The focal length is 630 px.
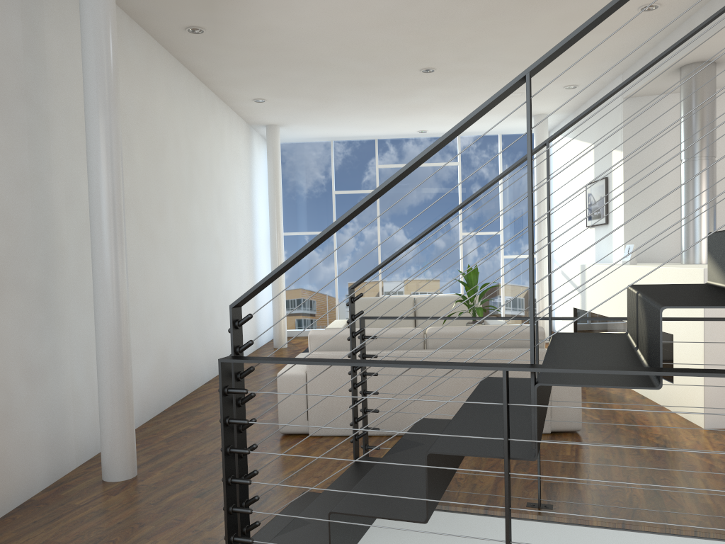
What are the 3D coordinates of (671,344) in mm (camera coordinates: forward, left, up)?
(3675, -1809, -329)

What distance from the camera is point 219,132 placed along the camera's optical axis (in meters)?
5.53

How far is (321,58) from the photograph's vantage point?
14.9ft

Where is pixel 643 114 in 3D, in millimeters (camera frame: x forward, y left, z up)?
(5114, -2293, 1417)

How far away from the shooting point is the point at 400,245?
7765mm

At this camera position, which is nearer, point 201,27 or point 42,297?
point 42,297

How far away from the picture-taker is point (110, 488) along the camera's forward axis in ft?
8.75

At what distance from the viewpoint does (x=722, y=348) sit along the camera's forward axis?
328cm

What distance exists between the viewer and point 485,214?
25.3 feet

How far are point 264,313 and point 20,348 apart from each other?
4681mm

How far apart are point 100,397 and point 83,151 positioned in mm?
1222

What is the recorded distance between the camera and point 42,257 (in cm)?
272

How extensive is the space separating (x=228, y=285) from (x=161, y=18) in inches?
99.4

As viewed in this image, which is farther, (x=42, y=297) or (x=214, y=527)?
(x=42, y=297)

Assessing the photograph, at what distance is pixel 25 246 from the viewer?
2.59 meters

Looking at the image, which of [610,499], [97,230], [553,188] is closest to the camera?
[610,499]

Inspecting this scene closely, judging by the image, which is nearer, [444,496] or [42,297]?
[444,496]

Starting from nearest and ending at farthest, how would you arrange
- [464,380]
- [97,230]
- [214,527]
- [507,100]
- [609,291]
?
[214,527] → [97,230] → [464,380] → [609,291] → [507,100]

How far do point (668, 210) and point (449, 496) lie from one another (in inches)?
145

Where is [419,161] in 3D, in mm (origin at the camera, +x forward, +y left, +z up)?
(1420, -129, 288)

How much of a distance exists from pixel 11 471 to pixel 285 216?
18.4 ft

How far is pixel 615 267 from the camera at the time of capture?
4.55 m

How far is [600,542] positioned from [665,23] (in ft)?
11.1
